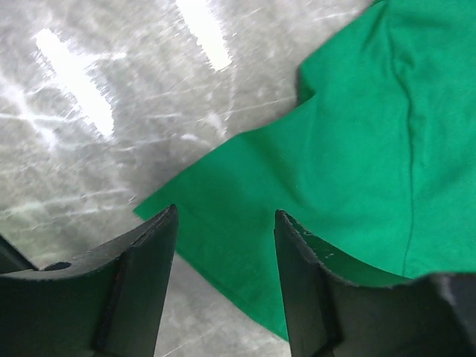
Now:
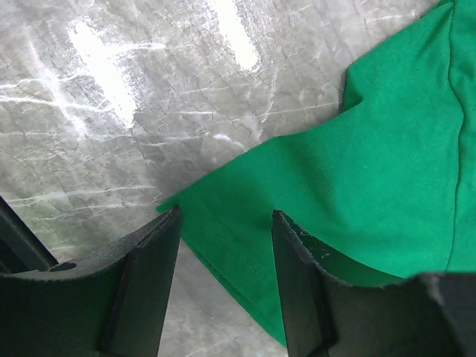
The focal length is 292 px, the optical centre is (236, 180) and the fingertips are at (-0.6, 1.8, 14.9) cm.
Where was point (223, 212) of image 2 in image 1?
[197, 207]
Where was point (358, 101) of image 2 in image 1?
[312, 94]
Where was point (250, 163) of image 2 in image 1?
[219, 159]
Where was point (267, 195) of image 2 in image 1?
[238, 189]
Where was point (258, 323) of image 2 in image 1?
[241, 311]
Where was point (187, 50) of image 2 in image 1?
[147, 57]
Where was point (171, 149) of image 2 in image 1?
[141, 152]
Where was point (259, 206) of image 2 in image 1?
[232, 200]
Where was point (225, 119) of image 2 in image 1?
[190, 120]
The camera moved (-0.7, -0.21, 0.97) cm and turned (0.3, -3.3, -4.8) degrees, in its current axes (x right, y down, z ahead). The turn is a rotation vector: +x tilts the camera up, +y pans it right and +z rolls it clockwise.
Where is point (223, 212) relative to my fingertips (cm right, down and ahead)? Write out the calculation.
In image 1: (197, 207)
Lens distortion: small
With the camera's turn undone = (197, 207) rotated by (-0.3, 3.3, 4.8) degrees = (212, 206)
Disparity in x = 212 - 223 = -11 px
Pixels from centre = 212 - 236 = -24 px
Depth = (focal length × move right - pixels from centre × move ahead) / disparity = (292 × (-0.7) - (-24) × 0.97) / (-11) = (-204.4 - (-23.28)) / (-11) = -181.12 / (-11) = 16.5 cm
Right of the camera = (x - centre x) × depth / focal length = (223 - 236) × 16.5 / 292 = -0.7 cm
Down from the camera = (y - centre y) × depth / focal length = (212 - 180) × 16.5 / 292 = 1.8 cm
Offset = (right, down, depth) - fingertips = (-0.7, 1.8, 16.5) - (-0.6, 1.8, 14.9) = (-0.1, 0.0, 1.6) cm
Between the fingers? maybe
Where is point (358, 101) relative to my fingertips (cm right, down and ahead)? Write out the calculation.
In image 1: (312, 94)
Lens distortion: small
With the camera's turn undone = (312, 94) rotated by (-0.3, 3.3, 4.8) degrees = (337, 102)
Disparity in x = 337 - 358 = -21 px
Pixels from centre = 337 - 236 = 101 px
Depth = (focal length × move right - pixels from centre × move ahead) / disparity = (292 × (-0.7) - 101 × 0.97) / (-21) = (-204.4 - 97.97) / (-21) = -302.37 / (-21) = 14.4 cm
Right of the camera = (x - centre x) × depth / focal length = (358 - 236) × 14.4 / 292 = 6.0 cm
Down from the camera = (y - centre y) × depth / focal length = (101 - 180) × 14.4 / 292 = -3.9 cm
Offset = (right, down, depth) - fingertips = (6.0, -3.9, 14.4) - (-0.6, 1.8, 14.9) = (6.6, -5.7, -0.5) cm
Between the fingers? no
